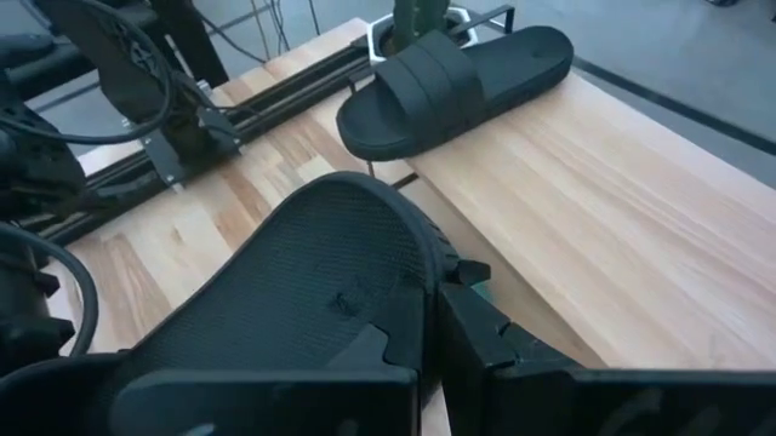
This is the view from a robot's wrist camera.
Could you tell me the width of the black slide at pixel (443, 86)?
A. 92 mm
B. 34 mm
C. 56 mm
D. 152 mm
A. 92 mm
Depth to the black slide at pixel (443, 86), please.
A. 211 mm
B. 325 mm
B. 325 mm
